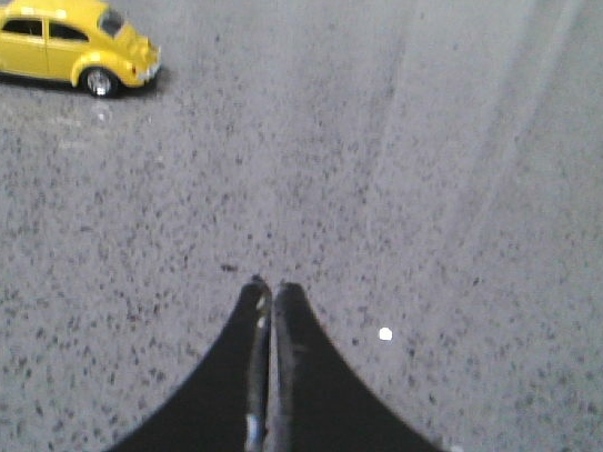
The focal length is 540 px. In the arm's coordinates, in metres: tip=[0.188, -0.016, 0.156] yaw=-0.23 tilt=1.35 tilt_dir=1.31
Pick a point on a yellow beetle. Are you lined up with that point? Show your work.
Yellow beetle: at (54, 34)
Spot straight below the gripper: (262, 443)
Offset right in the picture ≈ -0.102 m
Offset up in the picture ≈ 0.182 m
Picture right, in the arm's axes = (cos(yaw), sin(yaw)) = (cos(-0.23), sin(-0.23)) = (0.974, -0.228)
Picture up, in the arm's axes = (-sin(yaw), cos(yaw)) = (0.228, 0.974)
Move = offset right * picture right + offset up * picture up = -0.102 * (0.974, -0.228) + 0.182 * (0.228, 0.974) = (-0.058, 0.201) m
Target = tip + move = (0.188, -0.016) + (-0.058, 0.201) = (0.130, 0.185) m
Distance to move = sqrt((-0.058)^2 + 0.201^2) = 0.209 m
Lined up (within 0.02 m)? 0.209 >= 0.02, so no
